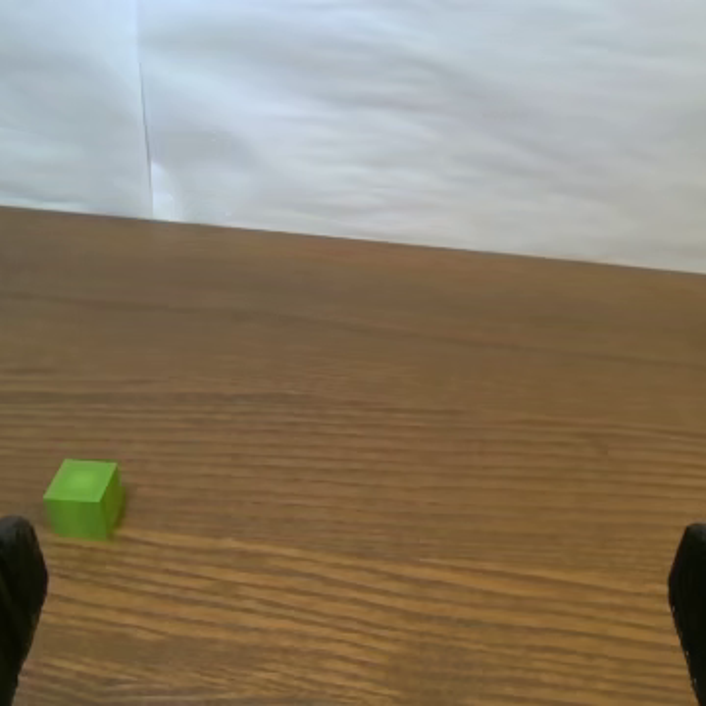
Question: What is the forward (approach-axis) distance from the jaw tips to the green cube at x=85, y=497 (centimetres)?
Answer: About 15.5 centimetres, forward only.

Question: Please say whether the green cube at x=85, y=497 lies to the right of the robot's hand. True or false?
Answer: false

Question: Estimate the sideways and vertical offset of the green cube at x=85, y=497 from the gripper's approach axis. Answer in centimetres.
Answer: It's 12.8 centimetres to the left and 12.3 centimetres down in the gripper's frame.

